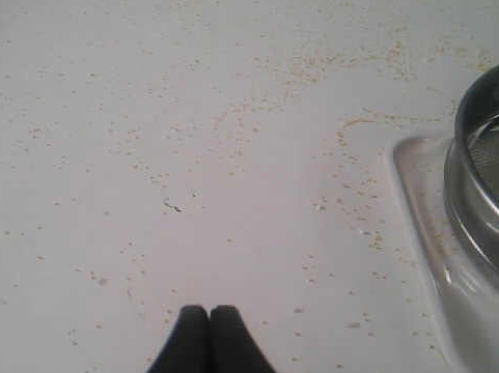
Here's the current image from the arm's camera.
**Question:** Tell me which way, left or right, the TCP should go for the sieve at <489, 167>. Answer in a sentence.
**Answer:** The lateral correction needed for the sieve at <489, 167> is to the right.

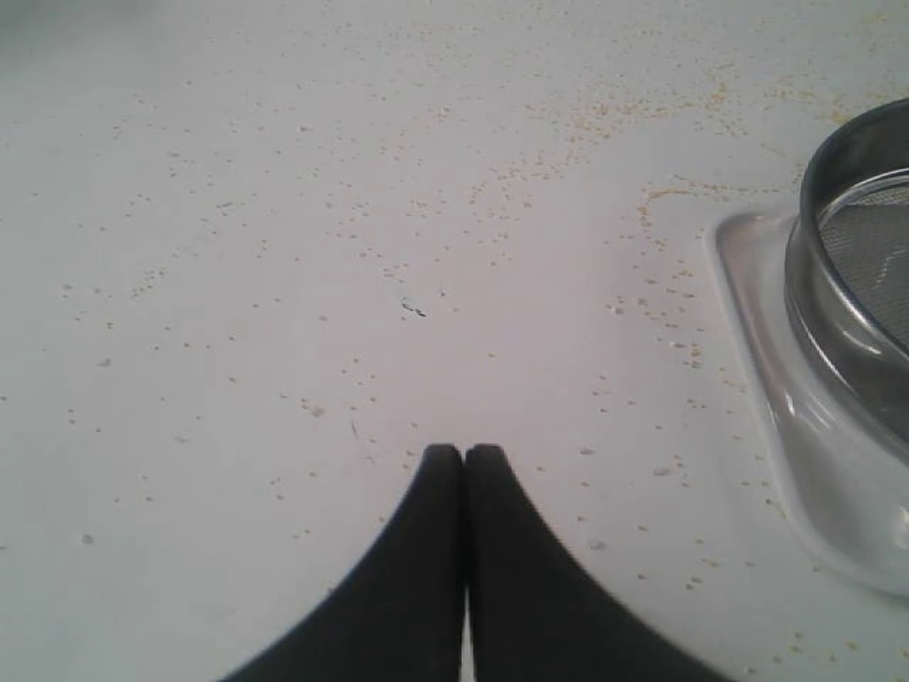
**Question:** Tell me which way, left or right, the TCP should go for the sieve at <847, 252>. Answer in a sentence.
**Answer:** The lateral correction needed for the sieve at <847, 252> is to the right.

